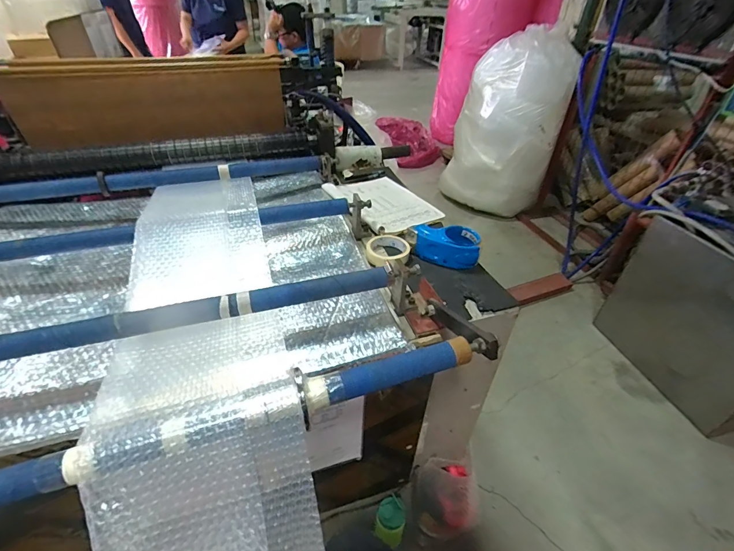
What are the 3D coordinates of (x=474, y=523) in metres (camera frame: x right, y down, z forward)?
(0.294, 0.676, 1.016)

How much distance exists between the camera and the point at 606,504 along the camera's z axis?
1.141 meters

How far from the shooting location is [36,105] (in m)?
0.940

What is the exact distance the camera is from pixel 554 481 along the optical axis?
47.36 inches

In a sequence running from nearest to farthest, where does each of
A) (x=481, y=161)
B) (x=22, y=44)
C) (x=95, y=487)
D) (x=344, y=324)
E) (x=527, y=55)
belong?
(x=95, y=487), (x=344, y=324), (x=22, y=44), (x=527, y=55), (x=481, y=161)

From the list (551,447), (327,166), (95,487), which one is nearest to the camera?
(95,487)

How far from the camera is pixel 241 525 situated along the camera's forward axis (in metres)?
0.400

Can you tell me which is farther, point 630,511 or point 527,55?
point 527,55

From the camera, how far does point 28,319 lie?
638mm

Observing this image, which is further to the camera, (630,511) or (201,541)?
(630,511)

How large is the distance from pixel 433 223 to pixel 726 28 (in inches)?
59.09

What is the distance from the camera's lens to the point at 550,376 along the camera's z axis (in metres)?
1.506

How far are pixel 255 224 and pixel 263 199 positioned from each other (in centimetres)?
31.6

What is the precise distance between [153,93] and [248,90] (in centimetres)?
25.5

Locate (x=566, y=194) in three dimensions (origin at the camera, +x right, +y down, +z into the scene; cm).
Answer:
(130.3, -53.1, 243.9)

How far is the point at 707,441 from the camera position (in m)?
1.284

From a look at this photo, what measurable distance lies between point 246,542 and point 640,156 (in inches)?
93.76

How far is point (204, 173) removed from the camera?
94.4 centimetres

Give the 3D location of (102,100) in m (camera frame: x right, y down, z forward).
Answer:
(-0.713, -0.471, 0.997)

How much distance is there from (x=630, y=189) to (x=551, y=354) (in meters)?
1.153

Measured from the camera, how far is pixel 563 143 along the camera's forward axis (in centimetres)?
234.3

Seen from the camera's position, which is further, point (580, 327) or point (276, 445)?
point (580, 327)

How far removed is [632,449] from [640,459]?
33mm
